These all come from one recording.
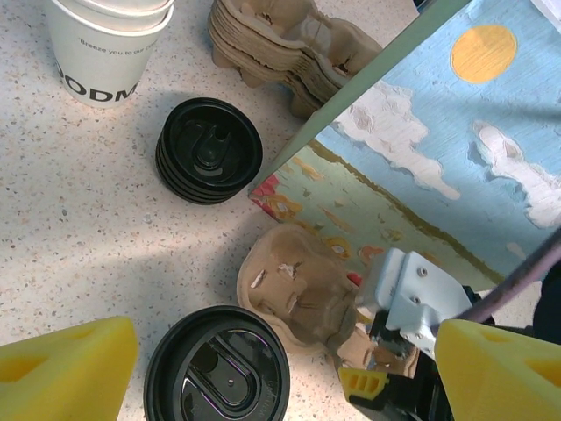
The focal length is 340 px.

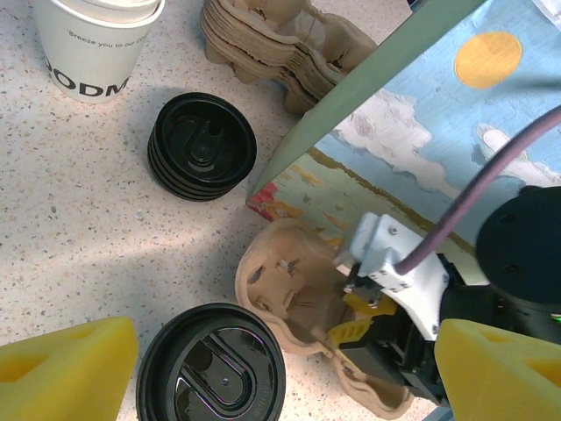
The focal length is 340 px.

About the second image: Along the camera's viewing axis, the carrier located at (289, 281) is 13.7 inches out.
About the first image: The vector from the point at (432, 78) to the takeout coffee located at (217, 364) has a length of 7.9 inches.
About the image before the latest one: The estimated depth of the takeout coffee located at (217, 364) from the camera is 7.6 inches.
